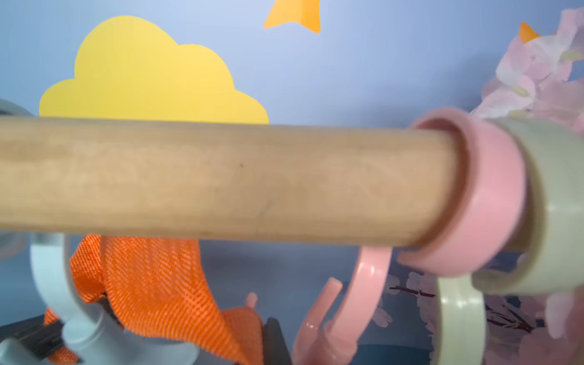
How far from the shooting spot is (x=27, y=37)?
260mm

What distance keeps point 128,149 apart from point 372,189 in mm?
62

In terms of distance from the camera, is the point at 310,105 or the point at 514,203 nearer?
the point at 514,203

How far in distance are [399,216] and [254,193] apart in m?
0.037

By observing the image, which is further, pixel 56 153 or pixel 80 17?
pixel 80 17

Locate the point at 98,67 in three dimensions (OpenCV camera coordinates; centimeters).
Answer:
(-21.3, -11.8, 28.1)

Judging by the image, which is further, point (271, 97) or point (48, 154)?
point (271, 97)

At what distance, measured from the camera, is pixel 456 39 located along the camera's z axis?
1.090 ft

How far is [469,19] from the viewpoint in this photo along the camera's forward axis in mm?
327

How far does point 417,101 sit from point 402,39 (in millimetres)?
68

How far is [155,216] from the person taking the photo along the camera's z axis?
0.069 metres

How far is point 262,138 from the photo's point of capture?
0.246ft

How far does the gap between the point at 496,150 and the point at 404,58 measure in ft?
0.968

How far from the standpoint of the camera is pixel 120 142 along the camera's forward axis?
0.222 feet

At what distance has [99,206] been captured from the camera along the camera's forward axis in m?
0.065

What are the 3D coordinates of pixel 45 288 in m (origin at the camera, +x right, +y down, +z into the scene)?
(-0.078, 0.031, 0.078)

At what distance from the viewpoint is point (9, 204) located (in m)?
0.062

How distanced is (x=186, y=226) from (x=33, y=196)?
3.9 cm

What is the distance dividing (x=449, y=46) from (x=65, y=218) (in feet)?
1.247

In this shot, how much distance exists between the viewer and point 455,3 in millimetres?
320

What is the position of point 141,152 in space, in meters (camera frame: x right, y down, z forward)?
(-0.039, -0.007, 0.067)
